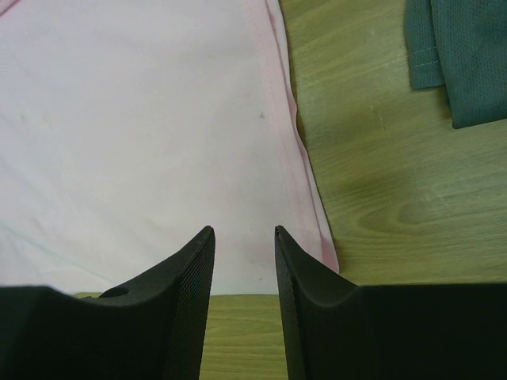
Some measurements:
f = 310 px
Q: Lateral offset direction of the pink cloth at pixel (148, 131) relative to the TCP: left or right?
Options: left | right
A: left
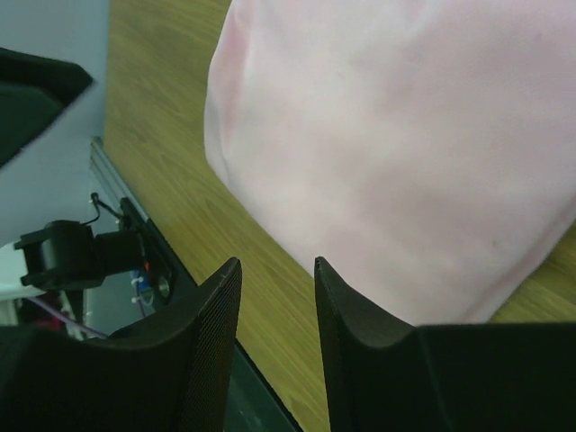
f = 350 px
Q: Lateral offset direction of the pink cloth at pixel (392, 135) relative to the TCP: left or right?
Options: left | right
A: right
